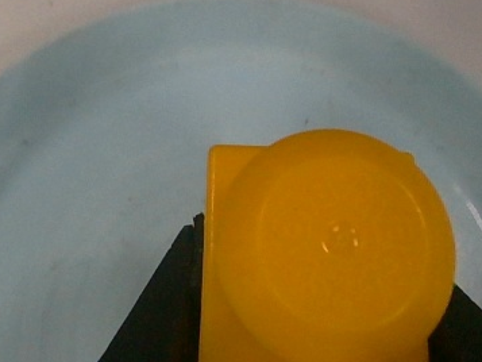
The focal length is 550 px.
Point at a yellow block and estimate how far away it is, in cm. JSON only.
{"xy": [328, 284], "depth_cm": 6.4}
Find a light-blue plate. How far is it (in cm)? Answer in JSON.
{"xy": [11, 253], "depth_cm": 14.0}
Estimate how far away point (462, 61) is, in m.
0.186
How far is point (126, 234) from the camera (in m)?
0.145
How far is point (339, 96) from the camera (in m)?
0.168
